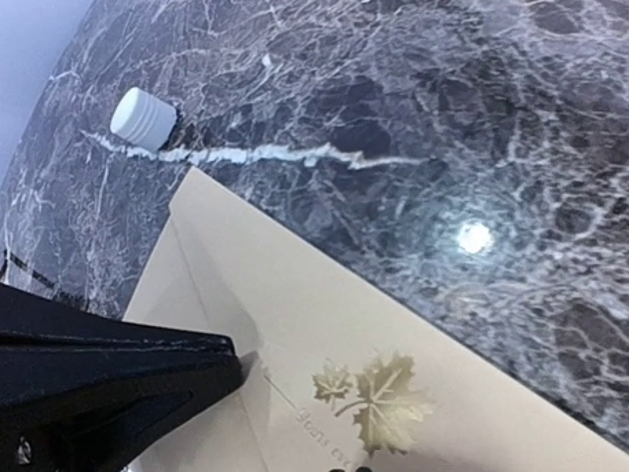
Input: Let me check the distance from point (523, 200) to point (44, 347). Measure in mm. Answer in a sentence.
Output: The distance separating point (523, 200) and point (44, 347) is roughly 114 mm.
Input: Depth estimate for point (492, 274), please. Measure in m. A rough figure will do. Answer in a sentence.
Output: From where the picture was taken, point (492, 274) is about 0.09 m away.
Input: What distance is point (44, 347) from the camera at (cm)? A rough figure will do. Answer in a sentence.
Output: The camera is separated from point (44, 347) by 10 cm.
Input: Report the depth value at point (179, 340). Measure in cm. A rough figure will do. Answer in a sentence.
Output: In camera coordinates, point (179, 340) has a depth of 12 cm.
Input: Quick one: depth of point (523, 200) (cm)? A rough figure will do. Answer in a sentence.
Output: In camera coordinates, point (523, 200) has a depth of 9 cm.
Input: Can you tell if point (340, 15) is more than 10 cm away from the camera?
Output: Yep.
